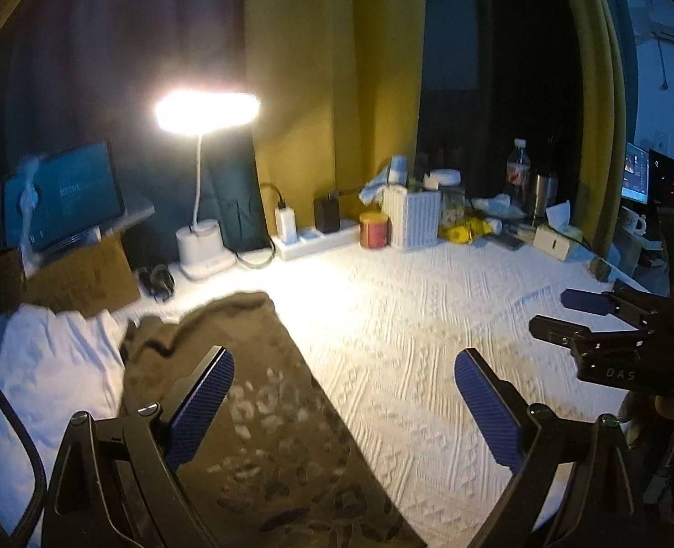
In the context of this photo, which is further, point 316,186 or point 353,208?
point 353,208

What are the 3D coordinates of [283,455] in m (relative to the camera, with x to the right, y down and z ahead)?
(-0.045, 0.151, 0.196)

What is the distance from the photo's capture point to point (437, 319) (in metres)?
0.361

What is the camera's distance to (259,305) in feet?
1.193

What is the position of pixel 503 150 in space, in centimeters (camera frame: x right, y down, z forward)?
(66.1, -49.5, 89.8)

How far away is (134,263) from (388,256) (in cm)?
51.9

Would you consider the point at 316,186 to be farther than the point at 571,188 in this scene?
No

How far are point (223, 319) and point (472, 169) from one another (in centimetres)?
90.3

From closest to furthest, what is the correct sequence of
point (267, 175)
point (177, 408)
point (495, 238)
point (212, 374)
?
point (177, 408) → point (212, 374) → point (267, 175) → point (495, 238)

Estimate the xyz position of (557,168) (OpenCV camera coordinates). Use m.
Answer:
(0.807, -0.388, 0.739)

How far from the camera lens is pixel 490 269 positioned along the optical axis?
0.457 m

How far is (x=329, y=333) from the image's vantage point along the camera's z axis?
13.76 inches

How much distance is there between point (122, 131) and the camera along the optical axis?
327 millimetres

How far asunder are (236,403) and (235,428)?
2.9cm

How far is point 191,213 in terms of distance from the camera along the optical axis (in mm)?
474

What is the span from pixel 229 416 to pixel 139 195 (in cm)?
37.0

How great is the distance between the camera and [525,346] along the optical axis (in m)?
0.296

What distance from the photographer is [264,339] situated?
319 millimetres

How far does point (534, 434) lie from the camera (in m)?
0.054

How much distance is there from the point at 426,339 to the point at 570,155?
2.912ft

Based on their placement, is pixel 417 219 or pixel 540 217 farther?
pixel 540 217

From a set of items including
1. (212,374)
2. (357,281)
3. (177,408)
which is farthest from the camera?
(357,281)

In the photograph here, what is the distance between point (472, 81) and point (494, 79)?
143mm
